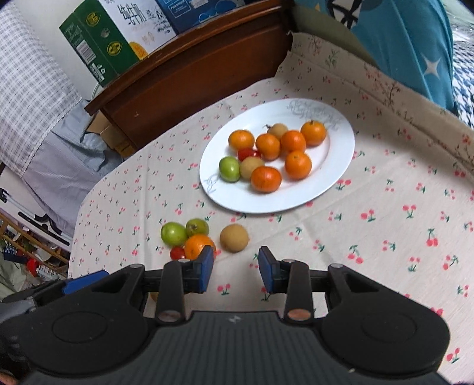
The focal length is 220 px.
the tan round fruit near (234, 235) est. width (cm) = 2.8
the red cherry tomato near (244, 152) z distance from camera (cm) = 26.7
depth of the cherry-print cloth (cm) = 15.9
